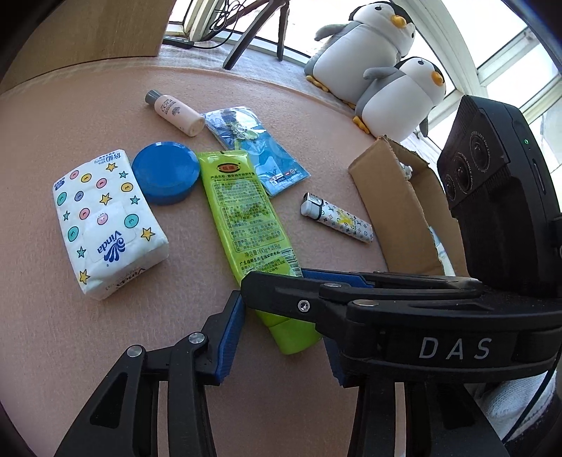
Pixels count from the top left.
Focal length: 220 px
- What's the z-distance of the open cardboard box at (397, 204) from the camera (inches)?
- About 7.7 in.
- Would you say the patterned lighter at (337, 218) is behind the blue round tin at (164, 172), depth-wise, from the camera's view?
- Yes.
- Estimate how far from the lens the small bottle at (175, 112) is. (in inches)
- About 5.6 in.
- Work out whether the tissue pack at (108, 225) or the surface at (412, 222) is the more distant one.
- The surface at (412, 222).
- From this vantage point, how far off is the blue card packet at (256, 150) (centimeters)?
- About 17.9 cm.
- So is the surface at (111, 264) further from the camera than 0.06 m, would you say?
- Yes.
